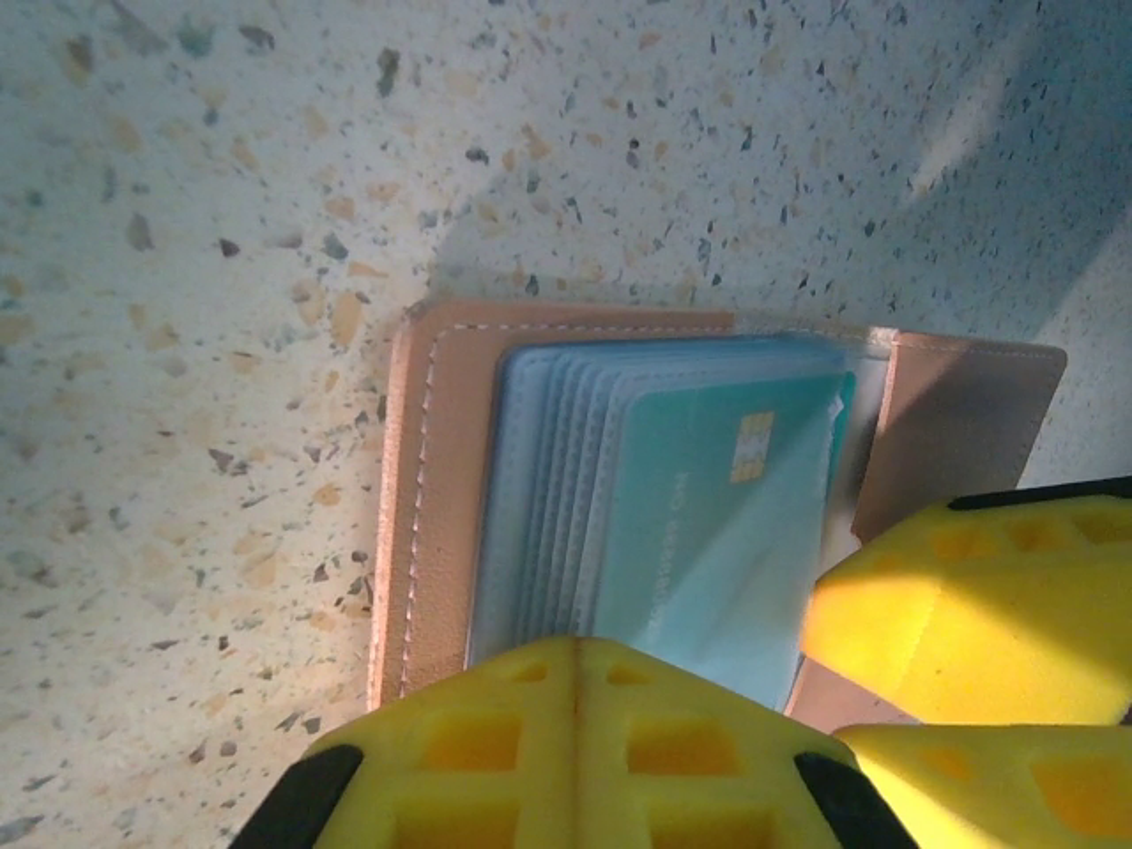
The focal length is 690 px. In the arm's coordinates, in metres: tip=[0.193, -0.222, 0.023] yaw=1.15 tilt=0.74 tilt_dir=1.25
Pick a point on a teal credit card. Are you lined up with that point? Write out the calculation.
Teal credit card: at (713, 538)
Going straight down, the gripper lands at: (509, 622)
Offset right in the image ≈ 0.026 m
Offset up in the image ≈ 0.013 m
Image right, in the arm's axes = (cos(yaw), sin(yaw)) = (cos(1.15), sin(1.15)) = (0.408, 0.913)
Image up, in the arm's axes = (-sin(yaw), cos(yaw)) = (-0.913, 0.408)
Move = offset right · image right + offset up · image up = 0.026 · (0.408, 0.913) + 0.013 · (-0.913, 0.408) = (-0.001, 0.029) m
Goal = tip + move = (0.193, -0.222) + (-0.001, 0.029) = (0.192, -0.193) m
Length of the move = √((-0.001)² + 0.029²) = 0.029 m
Lined up (within 0.02 m)? 0.029 ≥ 0.02, so no
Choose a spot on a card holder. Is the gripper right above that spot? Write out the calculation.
Card holder: at (984, 388)
Going straight down, the gripper lands at: (509, 622)
Offset right in the image ≈ 0.112 m
Offset up in the image ≈ 0.017 m
Image right, in the arm's axes = (cos(yaw), sin(yaw)) = (cos(1.15), sin(1.15)) = (0.408, 0.913)
Image up, in the arm's axes = (-sin(yaw), cos(yaw)) = (-0.913, 0.408)
Move = offset right · image right + offset up · image up = 0.112 · (0.408, 0.913) + 0.017 · (-0.913, 0.408) = (0.030, 0.109) m
Goal = tip + move = (0.193, -0.222) + (0.030, 0.109) = (0.223, -0.113) m
Length of the move = √(0.030² + 0.109²) = 0.113 m
Lined up (within 0.02 m)? 0.113 ≥ 0.02, so no
